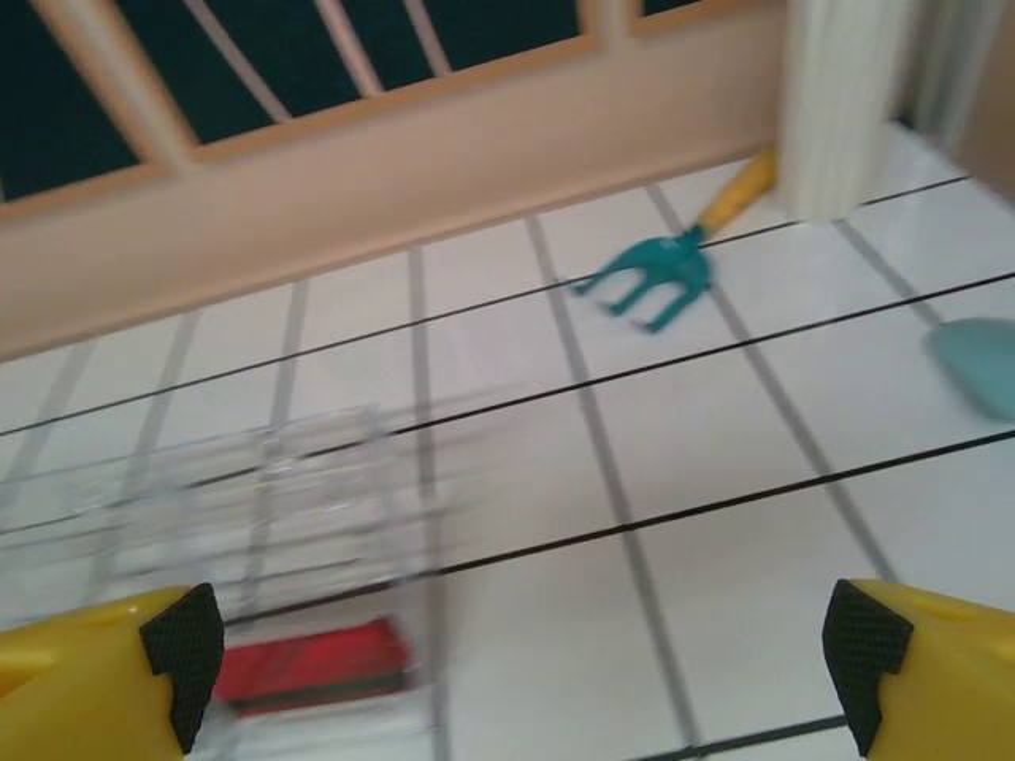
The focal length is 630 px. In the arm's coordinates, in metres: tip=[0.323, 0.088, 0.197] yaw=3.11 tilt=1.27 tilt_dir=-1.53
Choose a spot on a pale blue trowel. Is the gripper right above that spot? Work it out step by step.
Pale blue trowel: pixel (974, 349)
Where the gripper would land: below the image
Gap right in the image: about 0.200 m
Gap up in the image: about 0.196 m
Image right, in the arm's axes = (cos(yaw), sin(yaw)) = (cos(3.11), sin(3.11)) = (-1.000, 0.032)
Image up, in the arm's axes = (-sin(yaw), cos(yaw)) = (-0.032, -1.000)
Move = gap right * image right + gap up * image up = 0.200 * (-1.000, 0.032) + 0.196 * (-0.032, -1.000) = (-0.206, -0.190) m
Goal = tip + move = (0.323, 0.088) + (-0.206, -0.190) = (0.117, -0.102) m
Length of the move = sqrt((-0.206)^2 + (-0.190)^2) = 0.280 m
Lined up (within 0.02 m)? 0.280 >= 0.02, so no
